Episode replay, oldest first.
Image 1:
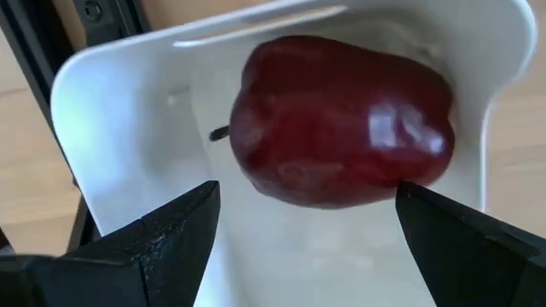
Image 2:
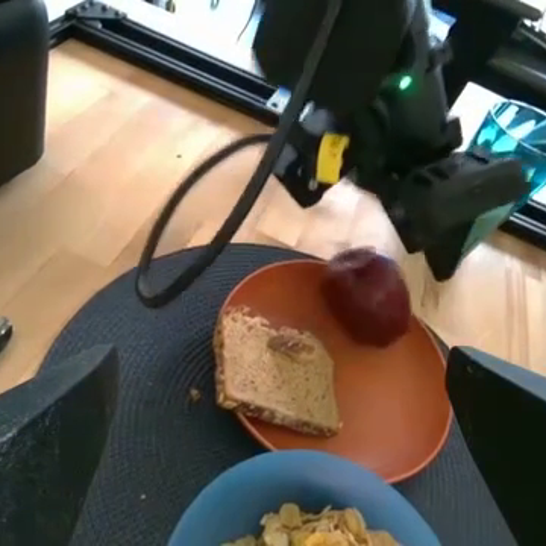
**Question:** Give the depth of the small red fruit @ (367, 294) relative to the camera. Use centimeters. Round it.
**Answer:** Approximately 39 cm.

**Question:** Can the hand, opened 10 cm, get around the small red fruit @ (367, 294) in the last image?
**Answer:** Yes.

